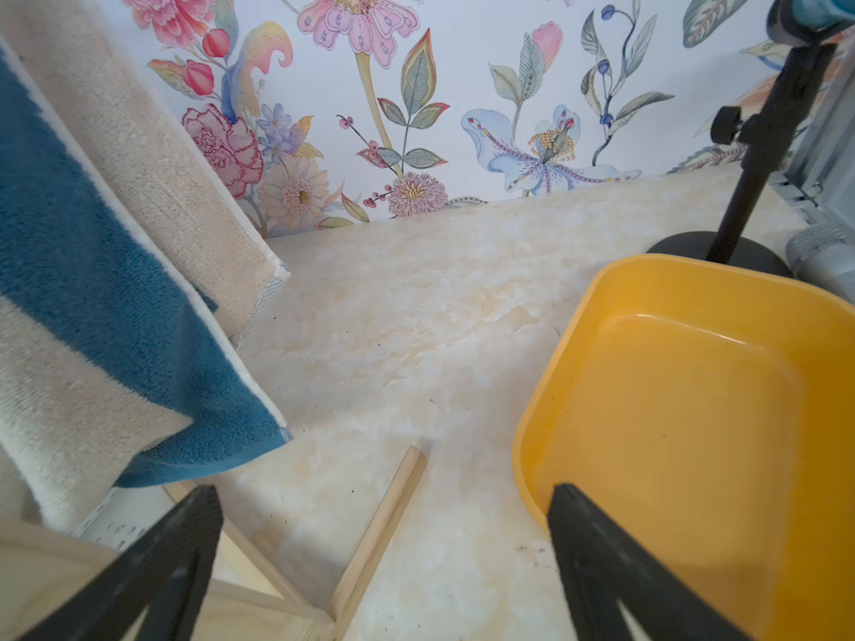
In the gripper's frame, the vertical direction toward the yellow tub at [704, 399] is down.
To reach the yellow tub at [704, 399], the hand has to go right.
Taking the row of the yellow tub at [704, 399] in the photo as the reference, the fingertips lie below it.
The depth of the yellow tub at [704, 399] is 28.5 cm.
